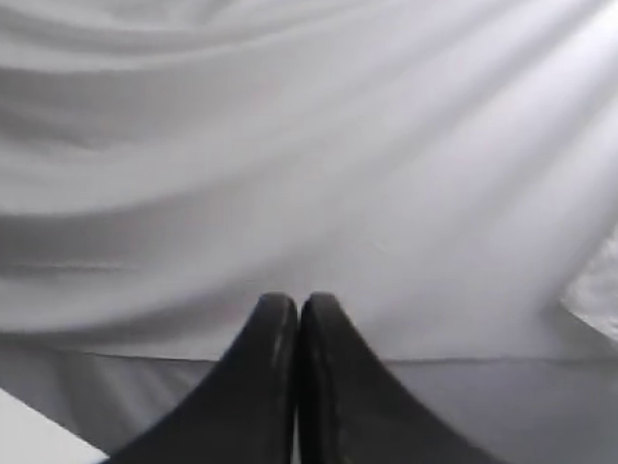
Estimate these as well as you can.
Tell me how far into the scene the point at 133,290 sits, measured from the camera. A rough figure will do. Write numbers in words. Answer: One hundred forty-two centimetres
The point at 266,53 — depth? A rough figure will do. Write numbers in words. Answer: One hundred nineteen centimetres
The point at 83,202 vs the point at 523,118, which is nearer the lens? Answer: The point at 523,118
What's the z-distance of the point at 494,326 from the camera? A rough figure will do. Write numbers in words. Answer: One hundred fifteen centimetres
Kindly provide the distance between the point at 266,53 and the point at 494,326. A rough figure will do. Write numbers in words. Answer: Sixty-one centimetres
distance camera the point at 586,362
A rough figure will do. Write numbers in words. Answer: One hundred eleven centimetres
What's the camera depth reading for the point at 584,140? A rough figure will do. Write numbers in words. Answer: One hundred three centimetres
